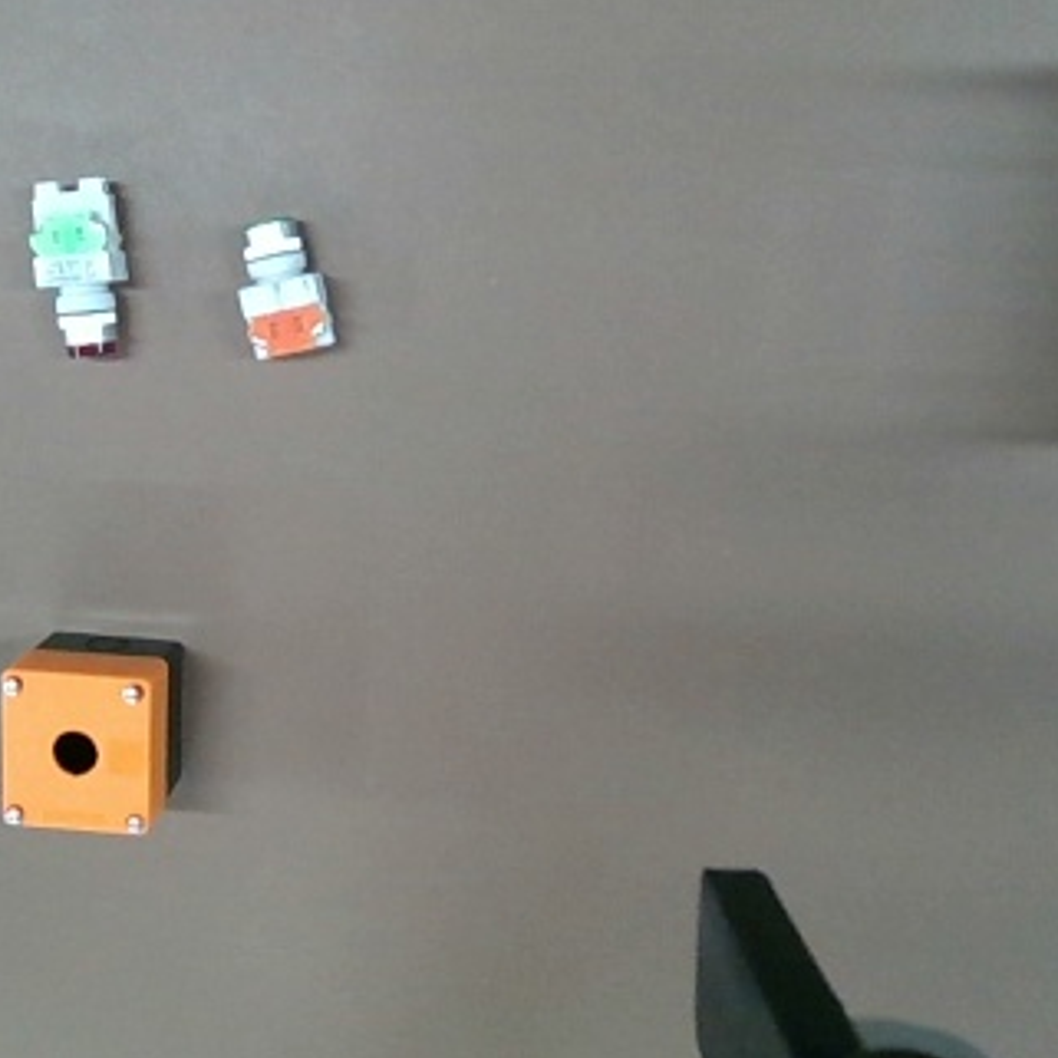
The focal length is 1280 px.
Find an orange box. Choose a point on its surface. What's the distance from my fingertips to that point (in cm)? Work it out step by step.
Where the fingertips would meet: pixel (322, 942), depth ≈ 16.4 cm
Orange box: pixel (87, 700), depth ≈ 59.2 cm
Ahead = object depth - fingertip depth = 59.2 - 16.4 = 42.8 cm
Right of the fingertips ≈ -13.6 cm
Down from the fingertips ≈ 5.0 cm
Total distance = sqrt(ahead^2 + right^2 + down^2) = sqrt(42.8^2 + (-13.6)^2 + 5.0^2) = 45.2 cm
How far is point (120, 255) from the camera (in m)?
0.61
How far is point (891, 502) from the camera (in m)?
0.61
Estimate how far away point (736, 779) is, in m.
0.64
